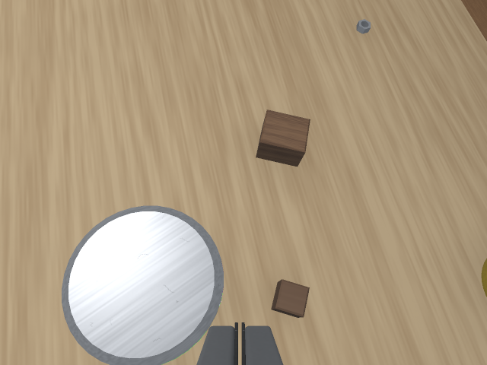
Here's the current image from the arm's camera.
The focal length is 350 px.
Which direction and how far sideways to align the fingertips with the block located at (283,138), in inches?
1.4 inches to the right
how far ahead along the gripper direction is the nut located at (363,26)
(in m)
around 0.321 metres
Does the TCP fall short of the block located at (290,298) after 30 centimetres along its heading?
no
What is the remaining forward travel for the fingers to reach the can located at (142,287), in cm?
around 4.9 centimetres
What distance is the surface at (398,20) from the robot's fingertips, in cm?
around 41.1 centimetres
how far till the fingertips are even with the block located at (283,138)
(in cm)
around 20.0 centimetres
